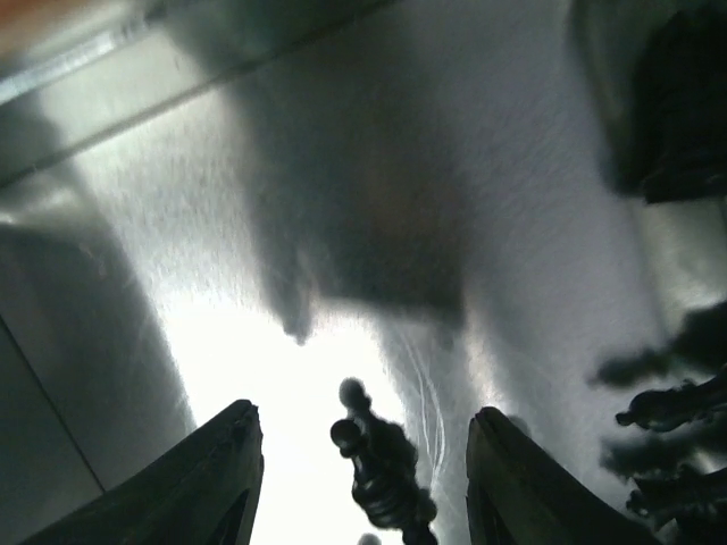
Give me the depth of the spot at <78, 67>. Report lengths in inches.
4.2 in.

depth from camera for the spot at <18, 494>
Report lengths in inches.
5.5 in.

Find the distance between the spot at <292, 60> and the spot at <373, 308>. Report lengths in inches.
2.5 in.

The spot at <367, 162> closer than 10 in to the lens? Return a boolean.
True

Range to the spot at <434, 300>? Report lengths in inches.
4.5 in.

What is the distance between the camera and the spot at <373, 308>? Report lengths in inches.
4.6 in.

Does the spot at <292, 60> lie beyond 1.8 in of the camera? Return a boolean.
True

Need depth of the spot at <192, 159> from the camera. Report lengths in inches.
4.4 in.

